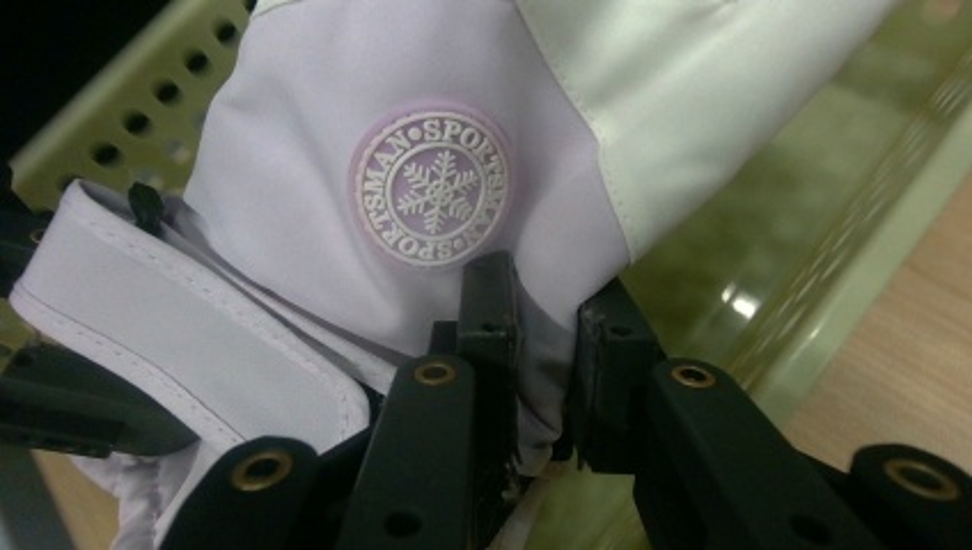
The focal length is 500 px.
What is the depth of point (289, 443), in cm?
6.0
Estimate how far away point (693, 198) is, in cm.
8.5
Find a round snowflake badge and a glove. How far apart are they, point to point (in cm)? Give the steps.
Round snowflake badge: pixel (429, 175), depth ~ 8.6 cm
Glove: pixel (436, 131), depth ~ 8.4 cm
Offset across the image ~ 0.7 cm
Depth offset = 8.6 - 8.4 = 0.2 cm
Distance = sqrt(offset across the image**2 + depth offset**2) = sqrt(0.7**2 + 0.2**2) = 0.7 cm
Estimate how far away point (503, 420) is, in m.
0.080
